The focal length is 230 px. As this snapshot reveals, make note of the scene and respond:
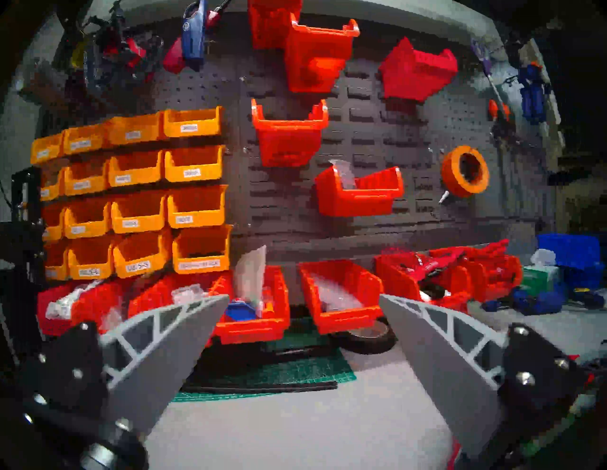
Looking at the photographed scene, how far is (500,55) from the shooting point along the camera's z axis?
557mm

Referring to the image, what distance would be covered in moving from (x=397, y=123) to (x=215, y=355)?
0.613 meters

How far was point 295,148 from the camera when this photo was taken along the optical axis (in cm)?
32.7

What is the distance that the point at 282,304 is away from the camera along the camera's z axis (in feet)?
0.984

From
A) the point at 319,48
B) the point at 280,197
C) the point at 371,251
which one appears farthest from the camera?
the point at 371,251

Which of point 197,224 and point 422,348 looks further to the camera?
point 197,224

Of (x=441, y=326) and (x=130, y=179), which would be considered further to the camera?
(x=130, y=179)

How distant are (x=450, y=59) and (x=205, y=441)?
0.712m

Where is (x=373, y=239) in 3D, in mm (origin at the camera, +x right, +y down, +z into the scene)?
(158, 9, 508)

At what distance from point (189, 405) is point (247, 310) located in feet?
0.517

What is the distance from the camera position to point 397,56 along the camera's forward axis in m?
0.402

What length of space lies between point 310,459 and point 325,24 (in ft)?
2.547

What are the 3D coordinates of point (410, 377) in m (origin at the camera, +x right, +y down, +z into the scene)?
(0.162, 0.213, 0.318)

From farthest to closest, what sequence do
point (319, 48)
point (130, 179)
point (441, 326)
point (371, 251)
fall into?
point (371, 251) → point (130, 179) → point (319, 48) → point (441, 326)

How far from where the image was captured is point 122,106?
0.400 m

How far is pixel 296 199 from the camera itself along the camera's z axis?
470 mm

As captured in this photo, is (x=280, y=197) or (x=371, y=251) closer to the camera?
(x=280, y=197)

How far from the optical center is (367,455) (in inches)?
7.83

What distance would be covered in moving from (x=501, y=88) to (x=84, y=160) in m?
1.087

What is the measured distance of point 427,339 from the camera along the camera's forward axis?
0.073m

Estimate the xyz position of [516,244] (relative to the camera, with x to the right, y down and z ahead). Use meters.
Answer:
(0.574, 0.024, 0.537)

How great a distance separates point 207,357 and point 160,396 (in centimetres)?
39.5

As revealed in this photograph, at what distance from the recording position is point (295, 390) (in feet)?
1.021
